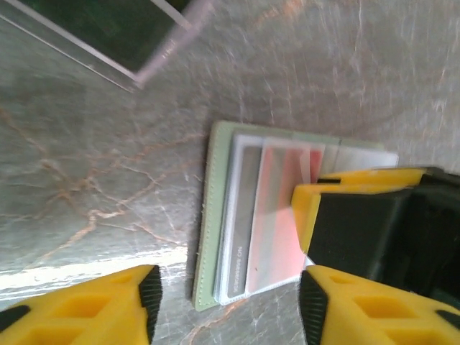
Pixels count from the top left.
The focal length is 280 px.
(1) After a 10 centimeters push forward along its pointing axis, is the end effector still shy of the dark grey card at (x=249, y=216)? Answer in JSON.
Solution: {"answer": false}
(2) Forward distance along the gripper's pointing direction, fingertips to the red card at (x=282, y=216), in centimeters? Answer in JSON.
Solution: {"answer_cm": 7}
(3) Operator check: the dark grey card at (x=249, y=216) left or right of TCP? Answer in JSON.
Solution: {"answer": "right"}
(4) Sideways adjustment for the red card at (x=282, y=216), in centimeters? Answer in JSON. Use signs: + is right.
Solution: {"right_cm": 3}
